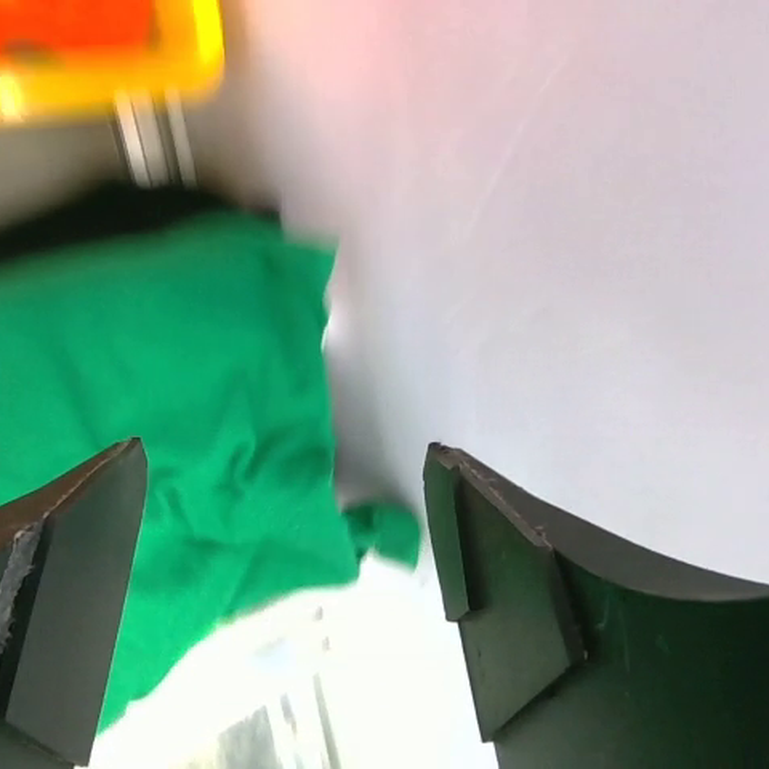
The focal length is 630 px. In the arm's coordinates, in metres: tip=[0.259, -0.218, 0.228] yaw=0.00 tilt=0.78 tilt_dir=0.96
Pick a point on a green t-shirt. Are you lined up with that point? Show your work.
Green t-shirt: pixel (104, 369)
Where the gripper would land if lowered vertically: (147, 363)
Offset right in the picture ≈ -0.016 m
Offset up in the picture ≈ -0.001 m
Picture right, in the arm's axes = (cos(yaw), sin(yaw)) = (cos(0.00), sin(0.00)) = (1.000, 0.000)
Picture up, in the arm's axes = (-sin(yaw), cos(yaw)) = (0.000, 1.000)
Move = offset right * picture right + offset up * picture up = -0.016 * (1.000, 0.000) + (-0.001) * (0.000, 1.000) = (-0.016, -0.001) m
Target = tip + move = (0.259, -0.218) + (-0.016, -0.001) = (0.243, -0.219) m
Length of the move = sqrt((-0.016)^2 + (-0.001)^2) = 0.016 m
Lined up (within 0.02 m)? 0.016 < 0.02, so yes
